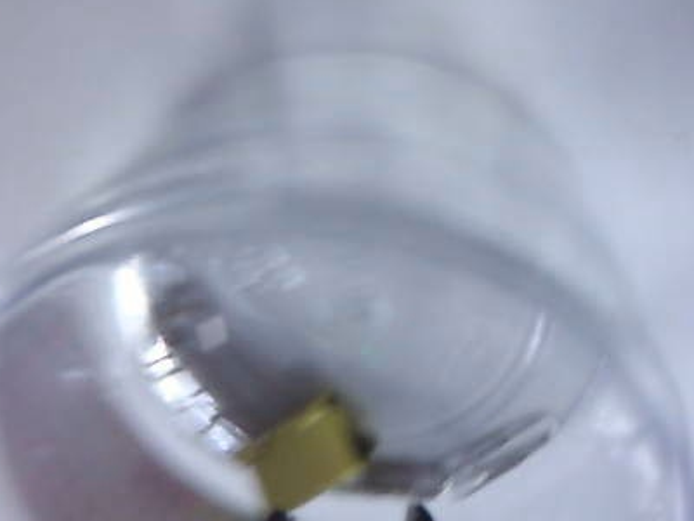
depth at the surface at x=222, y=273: 157 millimeters.
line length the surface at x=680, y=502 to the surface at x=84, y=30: 152 millimeters.
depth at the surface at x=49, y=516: 201 millimeters.
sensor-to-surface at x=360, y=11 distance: 128 millimeters.
